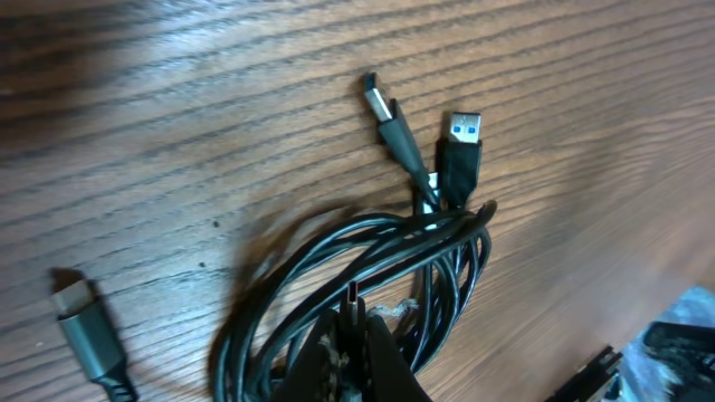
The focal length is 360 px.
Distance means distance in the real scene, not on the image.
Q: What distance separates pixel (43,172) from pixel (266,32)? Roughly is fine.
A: 0.07 metres
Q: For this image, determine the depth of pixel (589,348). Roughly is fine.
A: 0.46 metres
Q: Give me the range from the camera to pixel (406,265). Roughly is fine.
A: 0.14 metres
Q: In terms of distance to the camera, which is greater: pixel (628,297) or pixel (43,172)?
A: pixel (628,297)
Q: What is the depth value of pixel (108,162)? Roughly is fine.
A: 0.09 metres
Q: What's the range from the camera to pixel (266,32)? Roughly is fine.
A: 0.10 metres
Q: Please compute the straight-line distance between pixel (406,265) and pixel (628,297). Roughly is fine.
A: 0.48 metres
